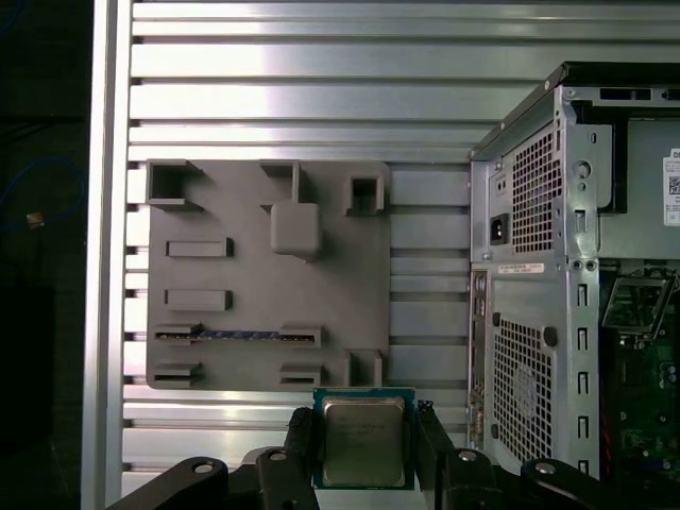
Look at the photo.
How far is the surface at (455, 228) from me, looking through this camera? around 38.6 centimeters
Between the surface at (169, 196) and the surface at (18, 222), which is at greater depth? the surface at (18, 222)
If I'm looking through this camera, how far away is the surface at (656, 295)? around 35.3 centimeters
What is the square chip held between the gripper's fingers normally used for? It is a processor, used to carry out a computer's instructions and calculations.
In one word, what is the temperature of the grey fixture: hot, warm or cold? I can't tell the grey fixture's temperature from a photo.
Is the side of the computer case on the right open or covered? The side of the computer case is open, with its inside showing.
I want the depth gap: how far behind the cpu seen at (362, 438) is the grey fixture plate seen at (245, 308)? around 22.8 centimeters
